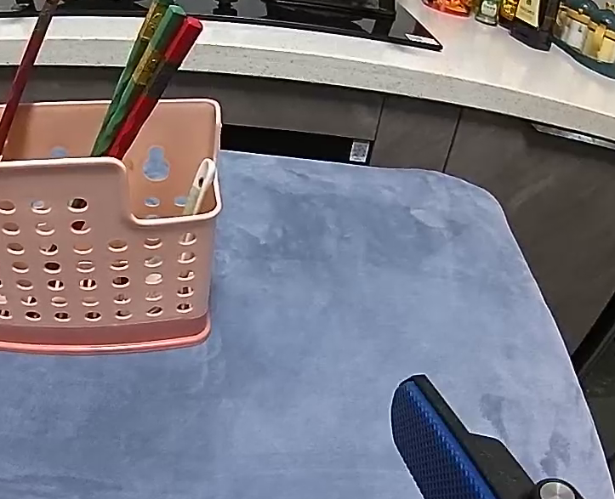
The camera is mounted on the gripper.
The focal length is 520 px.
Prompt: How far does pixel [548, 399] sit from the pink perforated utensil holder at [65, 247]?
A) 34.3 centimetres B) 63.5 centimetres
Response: A)

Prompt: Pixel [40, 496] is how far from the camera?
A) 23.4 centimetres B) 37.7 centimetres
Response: A)

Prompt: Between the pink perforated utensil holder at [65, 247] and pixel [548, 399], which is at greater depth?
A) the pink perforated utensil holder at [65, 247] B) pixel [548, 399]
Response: B)

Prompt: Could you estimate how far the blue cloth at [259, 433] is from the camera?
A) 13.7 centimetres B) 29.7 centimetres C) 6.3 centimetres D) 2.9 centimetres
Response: B)

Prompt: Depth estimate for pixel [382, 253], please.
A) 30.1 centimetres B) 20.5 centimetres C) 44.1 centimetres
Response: C)

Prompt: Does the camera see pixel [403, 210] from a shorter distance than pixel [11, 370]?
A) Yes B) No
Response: B)

